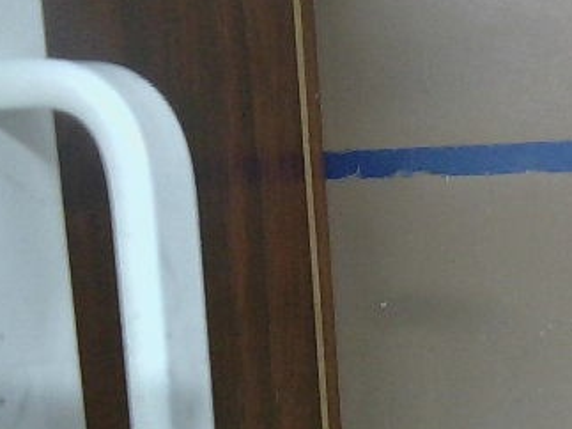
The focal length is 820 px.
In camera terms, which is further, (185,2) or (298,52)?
(298,52)

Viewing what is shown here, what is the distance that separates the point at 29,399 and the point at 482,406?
0.172 meters

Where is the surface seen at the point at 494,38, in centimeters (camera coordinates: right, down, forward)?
(6.6, -5.5, 25.5)

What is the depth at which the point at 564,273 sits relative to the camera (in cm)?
25.5

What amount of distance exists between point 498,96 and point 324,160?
6.3 cm

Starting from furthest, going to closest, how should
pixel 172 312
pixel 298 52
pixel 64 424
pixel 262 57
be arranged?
pixel 298 52 > pixel 262 57 > pixel 64 424 > pixel 172 312

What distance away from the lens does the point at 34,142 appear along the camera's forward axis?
147mm

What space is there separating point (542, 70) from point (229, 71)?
0.322ft

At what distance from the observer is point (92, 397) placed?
0.166m

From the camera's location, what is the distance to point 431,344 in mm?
276

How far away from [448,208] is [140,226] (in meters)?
0.163

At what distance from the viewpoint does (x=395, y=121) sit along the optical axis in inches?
10.70

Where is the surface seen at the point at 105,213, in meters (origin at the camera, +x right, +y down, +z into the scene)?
(-0.037, 0.000, 0.170)

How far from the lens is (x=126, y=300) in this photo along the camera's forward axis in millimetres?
126

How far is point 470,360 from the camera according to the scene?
27.1 cm

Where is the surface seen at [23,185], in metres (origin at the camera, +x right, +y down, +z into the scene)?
(-0.045, -0.005, 0.144)

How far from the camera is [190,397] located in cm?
12.9

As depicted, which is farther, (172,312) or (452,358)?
(452,358)

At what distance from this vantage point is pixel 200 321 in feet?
0.432

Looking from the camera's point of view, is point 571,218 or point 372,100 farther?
point 372,100

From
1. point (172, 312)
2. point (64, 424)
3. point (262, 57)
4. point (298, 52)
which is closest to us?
point (172, 312)

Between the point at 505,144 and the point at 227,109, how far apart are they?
9.2 centimetres

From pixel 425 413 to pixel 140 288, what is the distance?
0.180 meters
